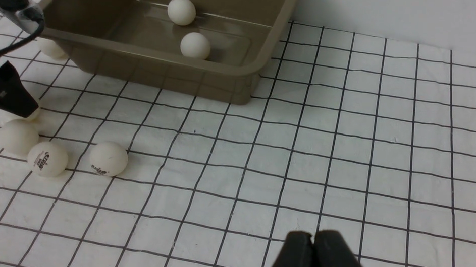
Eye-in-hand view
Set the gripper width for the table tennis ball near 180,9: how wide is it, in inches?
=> 1.6 inches
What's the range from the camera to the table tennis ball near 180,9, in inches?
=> 26.4 inches
